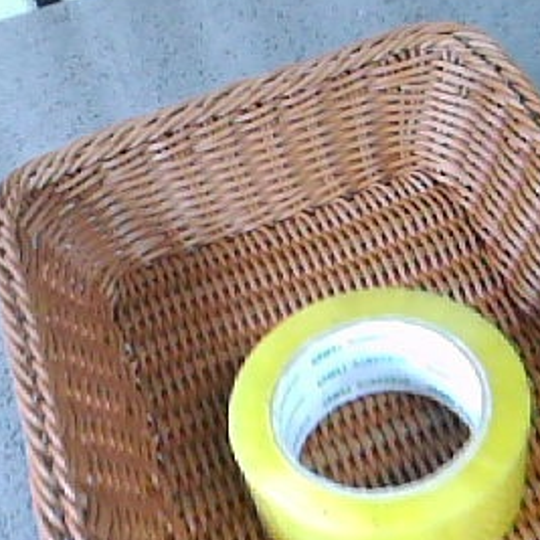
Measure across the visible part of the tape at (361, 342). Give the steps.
Real size ≈ 10.6 cm
Opposite edges: (231, 440), (526, 440)
Size in pixels = 526 − 231 = 295 px
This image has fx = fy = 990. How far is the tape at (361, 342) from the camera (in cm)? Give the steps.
Distance = focal length × real size / size in pixels = 990 × 10.6 / 295 = 35.6 cm
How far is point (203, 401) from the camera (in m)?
0.432
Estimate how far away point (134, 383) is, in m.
0.439
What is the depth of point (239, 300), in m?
0.459
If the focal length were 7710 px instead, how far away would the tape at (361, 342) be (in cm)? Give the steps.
Distance = focal length × real size / size in pixels = 7710 × 10.6 / 295 = 277.0 cm
